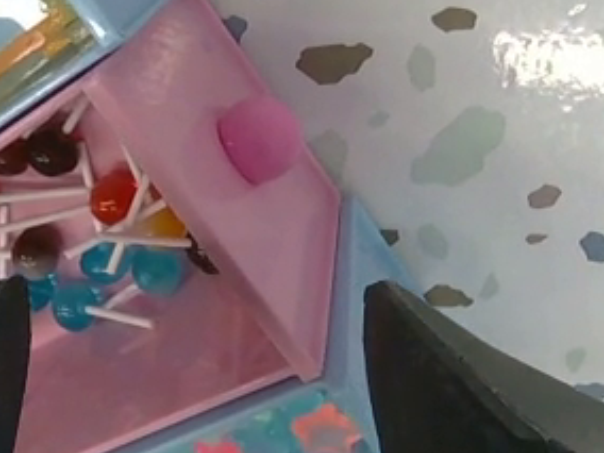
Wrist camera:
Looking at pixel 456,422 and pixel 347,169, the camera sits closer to pixel 456,422.
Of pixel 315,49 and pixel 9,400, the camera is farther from pixel 315,49.
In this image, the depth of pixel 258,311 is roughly 16.3cm.
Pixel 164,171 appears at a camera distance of 15.0cm.
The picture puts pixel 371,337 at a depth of 14.9cm.
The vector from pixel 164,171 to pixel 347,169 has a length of 9.0cm.
